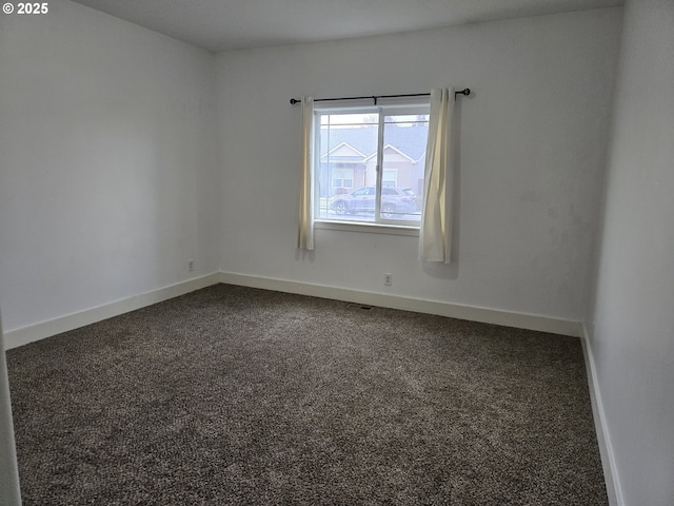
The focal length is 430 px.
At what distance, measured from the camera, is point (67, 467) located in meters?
1.90

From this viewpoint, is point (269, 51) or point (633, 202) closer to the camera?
point (633, 202)

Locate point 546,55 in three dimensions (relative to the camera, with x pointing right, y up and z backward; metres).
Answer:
(1.69, 1.59, -3.46)

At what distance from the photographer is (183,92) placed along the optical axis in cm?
449

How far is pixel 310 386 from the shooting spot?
2.69 meters

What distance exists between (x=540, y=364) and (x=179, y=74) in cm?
426

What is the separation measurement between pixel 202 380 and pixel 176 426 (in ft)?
1.71

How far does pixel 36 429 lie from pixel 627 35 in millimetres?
4192

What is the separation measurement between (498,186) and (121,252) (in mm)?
3477

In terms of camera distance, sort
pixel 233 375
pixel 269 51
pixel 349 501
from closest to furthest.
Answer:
pixel 349 501, pixel 233 375, pixel 269 51

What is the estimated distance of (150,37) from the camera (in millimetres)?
4039

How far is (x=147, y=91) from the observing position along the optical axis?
408 centimetres

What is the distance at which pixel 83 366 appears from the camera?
2906 millimetres

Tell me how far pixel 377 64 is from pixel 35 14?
108 inches

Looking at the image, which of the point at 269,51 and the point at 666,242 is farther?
the point at 269,51

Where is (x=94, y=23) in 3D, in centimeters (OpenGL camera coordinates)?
(-199, 188, -353)

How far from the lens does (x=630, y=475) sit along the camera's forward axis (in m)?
1.52

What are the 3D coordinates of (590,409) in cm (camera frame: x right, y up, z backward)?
(147, -91, -248)

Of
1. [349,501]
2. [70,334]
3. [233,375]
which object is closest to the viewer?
[349,501]

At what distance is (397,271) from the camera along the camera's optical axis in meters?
4.29

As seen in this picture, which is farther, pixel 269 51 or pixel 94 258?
pixel 269 51

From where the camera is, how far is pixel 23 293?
3.21m

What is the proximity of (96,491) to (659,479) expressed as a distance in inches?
78.4
